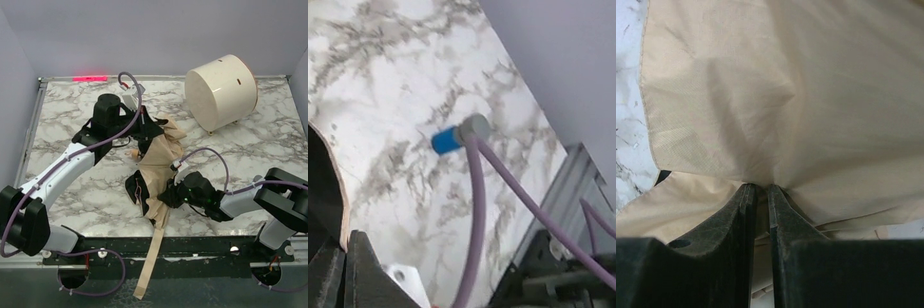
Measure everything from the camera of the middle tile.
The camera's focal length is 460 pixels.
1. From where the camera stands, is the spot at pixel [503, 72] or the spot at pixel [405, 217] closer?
spot at pixel [405, 217]
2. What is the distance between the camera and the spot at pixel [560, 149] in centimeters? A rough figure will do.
79
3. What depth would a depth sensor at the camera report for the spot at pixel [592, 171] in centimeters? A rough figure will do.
83
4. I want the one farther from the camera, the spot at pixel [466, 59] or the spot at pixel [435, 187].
spot at pixel [466, 59]
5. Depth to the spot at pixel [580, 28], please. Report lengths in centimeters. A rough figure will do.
72
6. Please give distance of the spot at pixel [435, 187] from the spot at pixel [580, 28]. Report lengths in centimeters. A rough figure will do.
35
